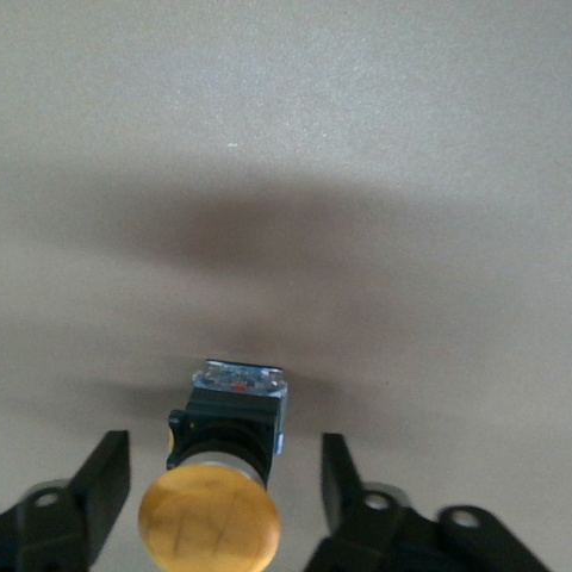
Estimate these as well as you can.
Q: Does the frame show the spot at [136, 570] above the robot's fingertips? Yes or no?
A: no
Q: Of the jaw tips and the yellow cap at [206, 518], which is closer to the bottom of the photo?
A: the yellow cap at [206, 518]
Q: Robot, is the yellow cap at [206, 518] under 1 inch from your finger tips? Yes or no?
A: no
